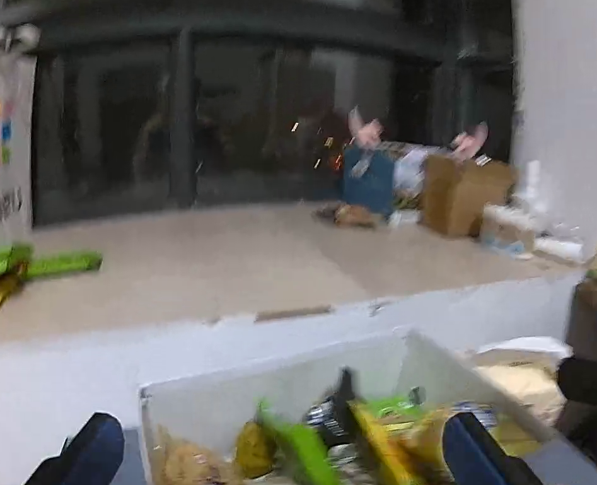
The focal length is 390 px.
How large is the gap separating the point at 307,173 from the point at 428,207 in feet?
1.104

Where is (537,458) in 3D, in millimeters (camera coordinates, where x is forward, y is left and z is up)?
(221, -187, -156)

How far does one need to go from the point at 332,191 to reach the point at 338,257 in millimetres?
457

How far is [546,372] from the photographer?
37.3 centimetres

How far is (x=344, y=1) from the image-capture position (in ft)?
2.957

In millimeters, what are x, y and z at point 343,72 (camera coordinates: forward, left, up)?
(936, -116, 444)

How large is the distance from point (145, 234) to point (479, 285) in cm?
57.2

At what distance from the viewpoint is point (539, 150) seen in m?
0.748

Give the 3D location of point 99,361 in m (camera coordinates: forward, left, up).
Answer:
(0.349, 0.207, -0.117)

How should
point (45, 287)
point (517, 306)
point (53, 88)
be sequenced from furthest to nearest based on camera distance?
point (53, 88), point (517, 306), point (45, 287)

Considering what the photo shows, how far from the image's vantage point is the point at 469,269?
0.566m

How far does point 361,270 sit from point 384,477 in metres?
0.325

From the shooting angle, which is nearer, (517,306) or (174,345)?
(174,345)

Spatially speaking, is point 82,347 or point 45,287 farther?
point 45,287

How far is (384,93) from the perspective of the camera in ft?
3.241

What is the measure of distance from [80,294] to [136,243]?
0.210 metres

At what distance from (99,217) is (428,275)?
0.727 m

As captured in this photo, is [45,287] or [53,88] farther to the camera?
[53,88]

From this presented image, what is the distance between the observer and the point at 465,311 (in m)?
0.503

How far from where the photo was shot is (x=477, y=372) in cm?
31.8

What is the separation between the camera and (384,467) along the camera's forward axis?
24.5 cm

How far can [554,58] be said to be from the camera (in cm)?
66.1

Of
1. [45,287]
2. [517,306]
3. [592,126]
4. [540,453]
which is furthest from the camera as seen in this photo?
[592,126]
